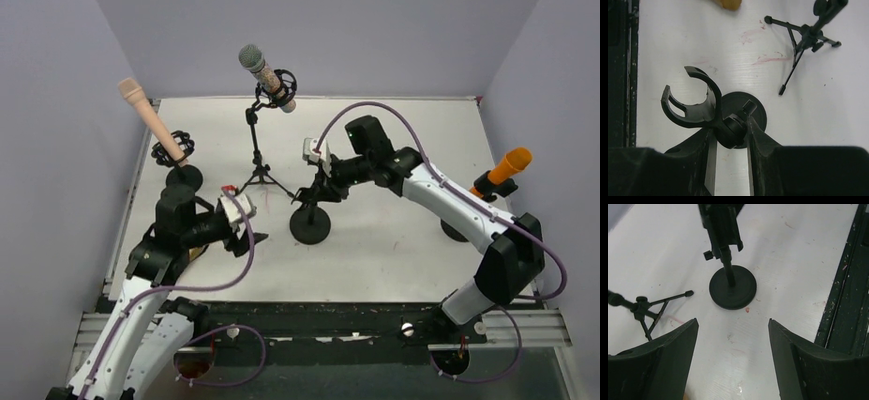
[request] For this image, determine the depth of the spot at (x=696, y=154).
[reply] About 0.067 m
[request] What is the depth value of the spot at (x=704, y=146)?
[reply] About 0.082 m
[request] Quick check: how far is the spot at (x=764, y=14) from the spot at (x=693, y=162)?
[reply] About 0.391 m
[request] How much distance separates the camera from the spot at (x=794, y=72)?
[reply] About 0.358 m
